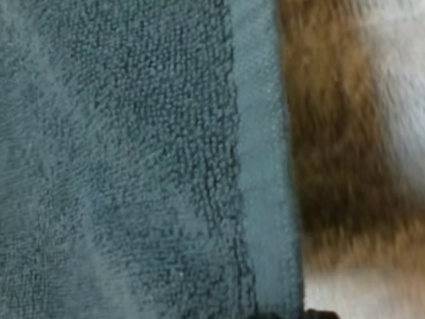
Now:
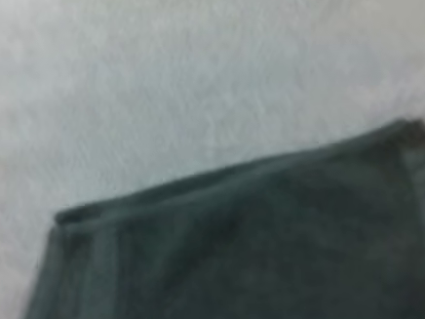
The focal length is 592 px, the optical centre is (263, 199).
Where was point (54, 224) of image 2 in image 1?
out of view
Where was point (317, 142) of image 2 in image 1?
out of view
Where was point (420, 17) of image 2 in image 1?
out of view
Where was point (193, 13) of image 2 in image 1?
out of view
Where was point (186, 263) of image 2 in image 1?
out of view
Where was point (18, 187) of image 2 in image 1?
out of view
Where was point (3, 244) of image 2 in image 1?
out of view
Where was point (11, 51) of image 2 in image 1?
out of view
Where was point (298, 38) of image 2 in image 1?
out of view
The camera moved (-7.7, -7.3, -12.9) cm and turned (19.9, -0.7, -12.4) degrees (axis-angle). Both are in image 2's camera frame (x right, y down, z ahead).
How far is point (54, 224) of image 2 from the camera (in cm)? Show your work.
Same point in image 1: out of view, so can't triangulate
Estimated depth ≈ 44.5 cm
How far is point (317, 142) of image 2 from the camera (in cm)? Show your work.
Same point in image 1: out of view, so can't triangulate
Estimated depth ≈ 37.5 cm
